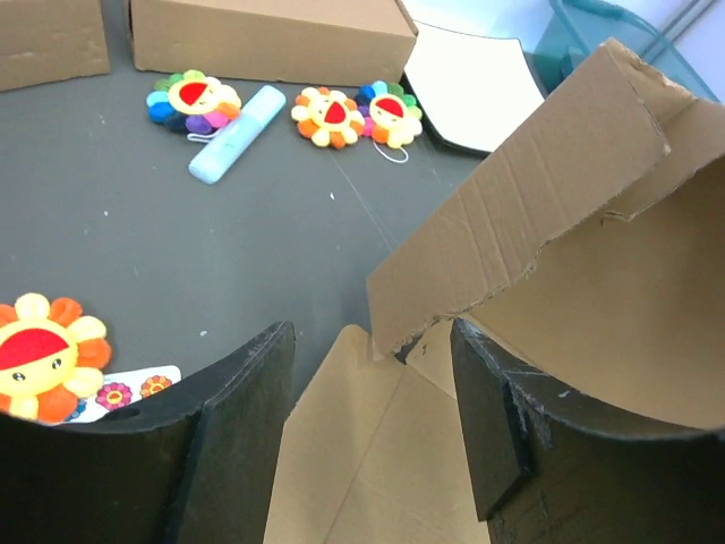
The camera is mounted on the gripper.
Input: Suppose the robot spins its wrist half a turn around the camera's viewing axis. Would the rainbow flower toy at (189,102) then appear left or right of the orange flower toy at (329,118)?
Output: right
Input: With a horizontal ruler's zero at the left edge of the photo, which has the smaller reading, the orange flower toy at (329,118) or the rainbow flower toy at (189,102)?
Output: the rainbow flower toy
